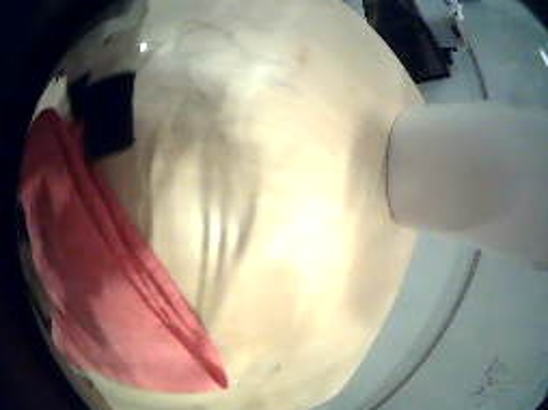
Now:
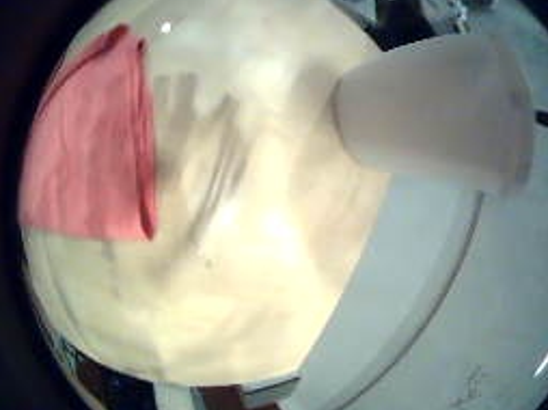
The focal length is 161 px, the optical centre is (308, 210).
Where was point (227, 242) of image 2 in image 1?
[294, 347]
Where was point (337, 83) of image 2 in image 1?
[388, 142]
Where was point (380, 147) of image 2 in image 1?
[441, 231]
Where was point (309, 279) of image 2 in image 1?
[357, 335]
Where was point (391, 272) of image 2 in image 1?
[409, 284]
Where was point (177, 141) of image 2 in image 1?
[221, 291]
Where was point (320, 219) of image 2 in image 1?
[370, 290]
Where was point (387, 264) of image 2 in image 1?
[404, 276]
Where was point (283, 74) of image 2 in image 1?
[339, 150]
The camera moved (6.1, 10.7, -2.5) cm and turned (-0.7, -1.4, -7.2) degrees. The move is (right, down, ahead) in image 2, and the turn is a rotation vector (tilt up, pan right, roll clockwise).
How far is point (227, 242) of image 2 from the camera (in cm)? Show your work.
Match in image 1: (294, 347)
Lens distortion: too large to triangulate
Depth ≈ 16.8 cm
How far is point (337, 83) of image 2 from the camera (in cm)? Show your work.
Match in image 1: (388, 142)
Lens distortion: too large to triangulate
Depth ≈ 18.1 cm
